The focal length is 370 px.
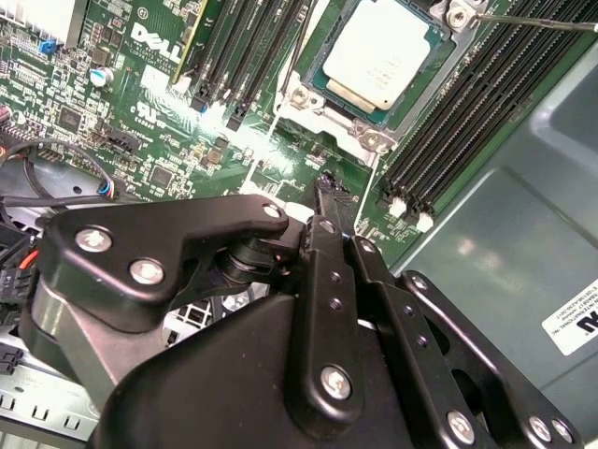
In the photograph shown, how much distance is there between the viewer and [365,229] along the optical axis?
0.24 metres

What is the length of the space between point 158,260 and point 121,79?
16.5 cm

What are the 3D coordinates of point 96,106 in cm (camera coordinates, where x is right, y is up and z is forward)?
(-11.3, 6.5, 20.6)

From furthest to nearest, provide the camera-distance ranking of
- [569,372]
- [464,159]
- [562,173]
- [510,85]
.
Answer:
[464,159]
[510,85]
[562,173]
[569,372]

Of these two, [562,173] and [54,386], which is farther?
[54,386]

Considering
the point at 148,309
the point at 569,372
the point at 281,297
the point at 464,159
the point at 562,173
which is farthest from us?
the point at 464,159

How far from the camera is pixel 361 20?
6.87 inches

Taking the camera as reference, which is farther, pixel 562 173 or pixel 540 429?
pixel 562 173

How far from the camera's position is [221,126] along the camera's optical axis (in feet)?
0.69

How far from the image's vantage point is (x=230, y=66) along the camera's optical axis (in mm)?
191

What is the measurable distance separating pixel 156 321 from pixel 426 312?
0.08 m

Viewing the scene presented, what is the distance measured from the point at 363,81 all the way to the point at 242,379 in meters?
0.17

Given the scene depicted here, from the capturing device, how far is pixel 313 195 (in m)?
0.16

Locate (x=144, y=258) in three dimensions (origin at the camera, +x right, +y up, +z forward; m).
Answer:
(-0.030, -0.007, 0.073)

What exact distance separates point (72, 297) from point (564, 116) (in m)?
0.23

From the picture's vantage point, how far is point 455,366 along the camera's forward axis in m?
0.10

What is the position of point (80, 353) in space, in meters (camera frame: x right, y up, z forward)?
(-0.039, -0.023, 0.065)

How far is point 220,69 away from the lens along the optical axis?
0.19 meters

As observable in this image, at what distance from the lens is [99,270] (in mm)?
65

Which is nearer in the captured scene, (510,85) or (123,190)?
(510,85)

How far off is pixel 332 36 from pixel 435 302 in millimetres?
138

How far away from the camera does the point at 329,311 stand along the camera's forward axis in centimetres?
8.1
